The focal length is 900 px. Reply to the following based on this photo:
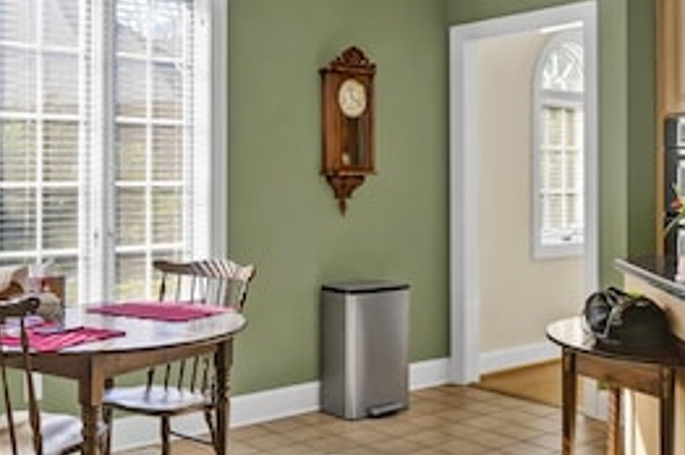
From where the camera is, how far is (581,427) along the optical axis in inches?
195

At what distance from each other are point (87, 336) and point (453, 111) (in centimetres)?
349

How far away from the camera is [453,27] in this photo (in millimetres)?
5854

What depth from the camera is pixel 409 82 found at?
5704mm

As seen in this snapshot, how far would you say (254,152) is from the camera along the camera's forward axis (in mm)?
4941

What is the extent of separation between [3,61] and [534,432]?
3.24m

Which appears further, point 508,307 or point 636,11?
point 508,307

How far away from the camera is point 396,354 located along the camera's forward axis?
17.2 feet

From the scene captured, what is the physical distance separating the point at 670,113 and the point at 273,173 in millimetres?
2235

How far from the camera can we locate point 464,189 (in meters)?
5.89

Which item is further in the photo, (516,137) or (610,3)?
(516,137)

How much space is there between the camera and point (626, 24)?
489cm

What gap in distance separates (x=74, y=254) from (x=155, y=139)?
2.39 feet

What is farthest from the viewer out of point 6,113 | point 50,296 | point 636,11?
point 636,11

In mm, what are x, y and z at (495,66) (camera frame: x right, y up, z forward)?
(1060, 1124, 6270)

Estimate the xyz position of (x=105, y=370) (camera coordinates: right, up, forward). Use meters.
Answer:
(-0.73, -0.44, 2.78)

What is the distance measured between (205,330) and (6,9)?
197cm

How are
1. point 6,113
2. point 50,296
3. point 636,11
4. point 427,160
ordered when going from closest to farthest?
point 50,296
point 6,113
point 636,11
point 427,160

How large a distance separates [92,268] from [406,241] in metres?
2.12

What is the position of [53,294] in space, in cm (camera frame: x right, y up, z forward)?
(-103, -24, 318)

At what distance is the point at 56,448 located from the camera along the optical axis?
2.84 metres

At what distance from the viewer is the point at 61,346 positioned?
280 centimetres

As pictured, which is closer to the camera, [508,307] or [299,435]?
[299,435]
